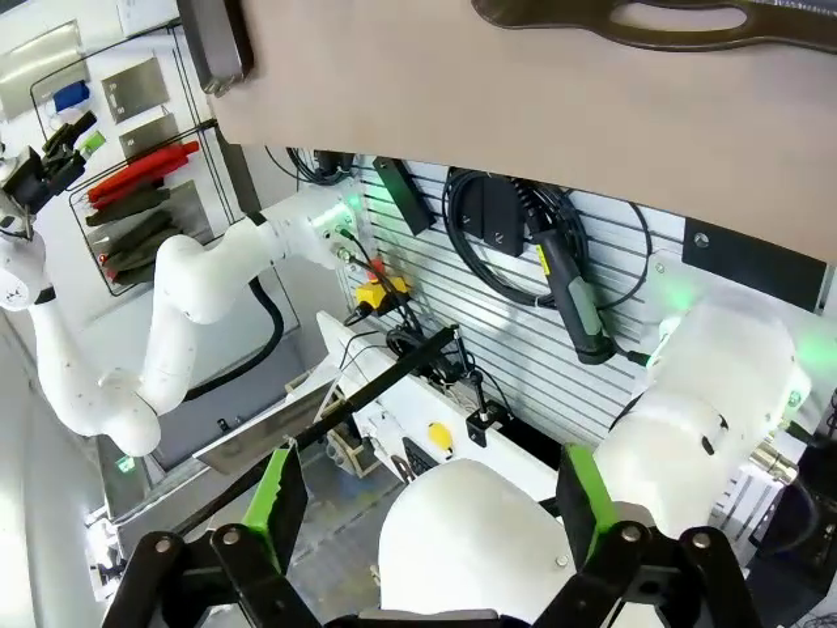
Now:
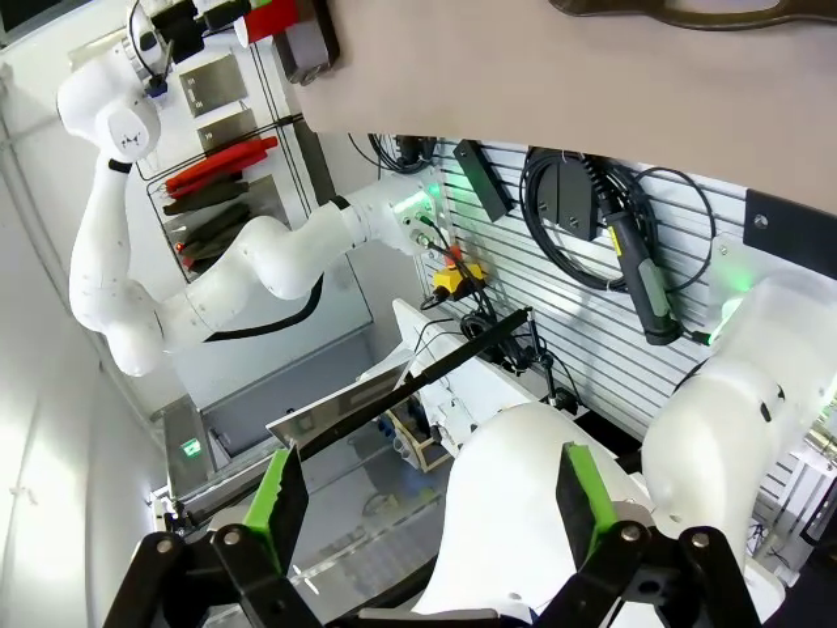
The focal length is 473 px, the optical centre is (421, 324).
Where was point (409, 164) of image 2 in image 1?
[328, 175]
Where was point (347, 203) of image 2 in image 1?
[264, 218]
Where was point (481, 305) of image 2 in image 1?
[407, 319]
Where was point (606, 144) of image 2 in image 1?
[535, 167]
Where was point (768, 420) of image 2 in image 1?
[711, 453]
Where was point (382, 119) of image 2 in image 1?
[297, 134]
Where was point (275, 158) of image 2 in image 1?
[196, 164]
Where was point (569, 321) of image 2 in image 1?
[497, 335]
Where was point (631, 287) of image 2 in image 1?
[560, 305]
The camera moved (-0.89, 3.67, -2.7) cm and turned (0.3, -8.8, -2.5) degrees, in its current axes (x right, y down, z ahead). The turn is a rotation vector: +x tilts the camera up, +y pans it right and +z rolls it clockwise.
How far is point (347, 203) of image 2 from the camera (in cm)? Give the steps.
Same point in image 1: (264, 218)
Lens distortion: too large to triangulate
Estimated depth ≈ 95.4 cm
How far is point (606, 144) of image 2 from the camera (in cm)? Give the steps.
Same point in image 1: (535, 167)
Lens distortion: too large to triangulate
Estimated depth ≈ 36.8 cm
